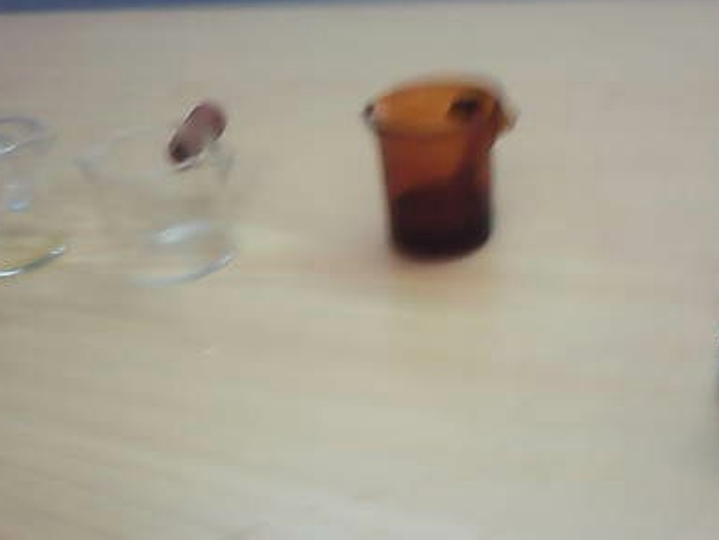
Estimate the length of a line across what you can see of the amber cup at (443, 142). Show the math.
Real size ≈ 8.2 cm
Endpoints: (430, 78), (468, 254)
Size in the image = √((468 - 430)² + (254 - 78)²) = 180 px
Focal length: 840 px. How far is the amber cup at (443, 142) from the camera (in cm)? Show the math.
Distance = focal length · real size / size in the image = 840 · 8.2 / 180 = 38.3 cm
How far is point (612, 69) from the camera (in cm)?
52.8
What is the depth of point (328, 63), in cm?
60.6
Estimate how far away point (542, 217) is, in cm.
39.9
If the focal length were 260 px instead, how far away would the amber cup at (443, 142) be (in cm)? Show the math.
Distance = focal length · real size / size in the image = 260 · 8.2 / 180 = 11.8 cm
